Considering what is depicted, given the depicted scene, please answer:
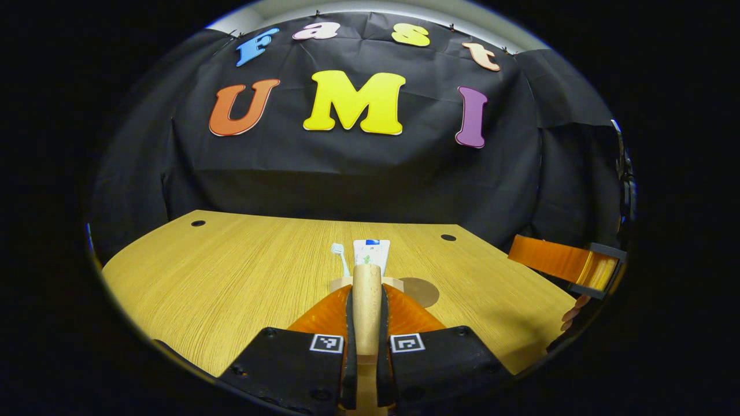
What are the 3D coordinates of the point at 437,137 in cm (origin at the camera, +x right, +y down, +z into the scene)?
(25.7, -32.0, 59.3)

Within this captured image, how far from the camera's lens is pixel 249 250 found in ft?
1.147

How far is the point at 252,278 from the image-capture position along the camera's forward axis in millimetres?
258

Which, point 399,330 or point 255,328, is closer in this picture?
point 399,330

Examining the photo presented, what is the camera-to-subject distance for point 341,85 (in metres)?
0.492

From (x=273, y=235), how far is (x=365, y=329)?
44.8 cm

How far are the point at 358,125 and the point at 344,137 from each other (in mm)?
67

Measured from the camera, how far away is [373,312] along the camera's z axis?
0.101 metres

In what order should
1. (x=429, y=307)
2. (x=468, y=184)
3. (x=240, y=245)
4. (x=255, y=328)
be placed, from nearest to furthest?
(x=255, y=328), (x=429, y=307), (x=240, y=245), (x=468, y=184)

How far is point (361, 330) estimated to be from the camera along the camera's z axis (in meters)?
0.085

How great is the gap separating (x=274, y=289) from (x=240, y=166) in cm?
53.0

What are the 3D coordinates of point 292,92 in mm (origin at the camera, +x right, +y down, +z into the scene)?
(-268, -488, 476)

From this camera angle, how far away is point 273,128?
0.510 metres

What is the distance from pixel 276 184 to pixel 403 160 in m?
0.449

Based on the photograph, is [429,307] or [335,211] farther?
[335,211]

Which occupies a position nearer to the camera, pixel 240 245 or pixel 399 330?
pixel 399 330

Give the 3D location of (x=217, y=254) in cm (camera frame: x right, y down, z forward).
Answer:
(-32.9, 10.1, 29.6)

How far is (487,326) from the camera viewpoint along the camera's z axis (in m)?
0.186

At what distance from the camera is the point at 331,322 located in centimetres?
8.8

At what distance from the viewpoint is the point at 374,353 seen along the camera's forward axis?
0.220ft

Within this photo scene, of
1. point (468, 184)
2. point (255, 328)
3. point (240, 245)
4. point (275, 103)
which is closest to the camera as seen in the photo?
point (255, 328)

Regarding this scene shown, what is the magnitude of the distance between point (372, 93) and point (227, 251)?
687 mm

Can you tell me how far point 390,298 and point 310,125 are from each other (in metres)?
0.609
